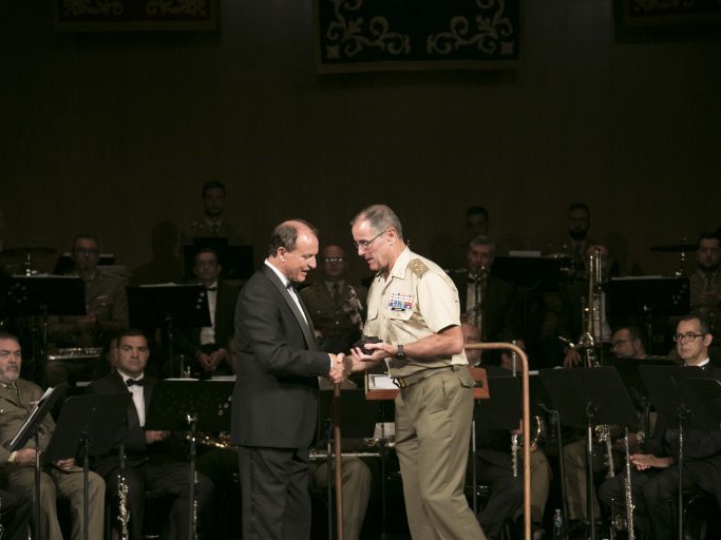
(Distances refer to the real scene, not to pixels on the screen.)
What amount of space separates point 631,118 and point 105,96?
5.93 m

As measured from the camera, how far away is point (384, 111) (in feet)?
84.0

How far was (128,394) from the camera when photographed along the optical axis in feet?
44.1

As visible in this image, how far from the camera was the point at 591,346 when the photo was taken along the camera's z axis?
1657 centimetres

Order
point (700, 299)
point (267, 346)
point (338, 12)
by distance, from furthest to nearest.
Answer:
point (338, 12) > point (700, 299) > point (267, 346)

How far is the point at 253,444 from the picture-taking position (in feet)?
36.8

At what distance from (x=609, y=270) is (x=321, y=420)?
7653 mm

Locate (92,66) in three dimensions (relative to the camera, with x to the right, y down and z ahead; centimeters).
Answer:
(-302, -229, 2552)

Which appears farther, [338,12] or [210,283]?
[338,12]

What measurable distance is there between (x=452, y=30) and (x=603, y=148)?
2342mm

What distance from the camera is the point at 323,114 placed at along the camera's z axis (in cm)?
2568

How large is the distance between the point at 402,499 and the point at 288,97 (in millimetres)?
9696

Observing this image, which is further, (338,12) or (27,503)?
(338,12)

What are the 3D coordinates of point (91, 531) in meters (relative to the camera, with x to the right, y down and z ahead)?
(-1.68, 1.63, 14.12)

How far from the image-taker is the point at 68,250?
25537 mm

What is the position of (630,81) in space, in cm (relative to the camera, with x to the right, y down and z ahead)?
(302, -211, 2531)

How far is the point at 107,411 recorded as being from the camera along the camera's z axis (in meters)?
13.3

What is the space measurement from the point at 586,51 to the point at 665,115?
1141mm

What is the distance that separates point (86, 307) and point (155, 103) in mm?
6802

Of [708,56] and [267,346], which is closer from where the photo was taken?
[267,346]

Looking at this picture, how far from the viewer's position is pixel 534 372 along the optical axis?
584 inches

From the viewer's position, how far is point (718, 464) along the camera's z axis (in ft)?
46.9

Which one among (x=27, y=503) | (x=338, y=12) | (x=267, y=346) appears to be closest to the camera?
(x=267, y=346)
